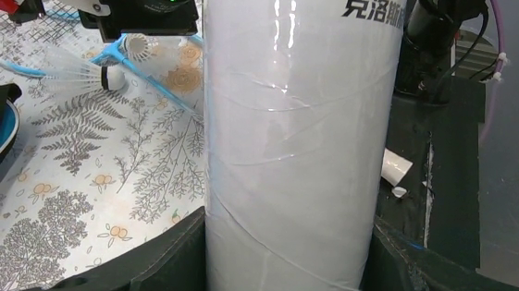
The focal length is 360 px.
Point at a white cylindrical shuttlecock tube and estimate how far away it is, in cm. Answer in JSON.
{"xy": [302, 20], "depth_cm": 8.2}
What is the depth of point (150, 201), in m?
0.365
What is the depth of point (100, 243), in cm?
34.3
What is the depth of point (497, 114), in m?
0.440
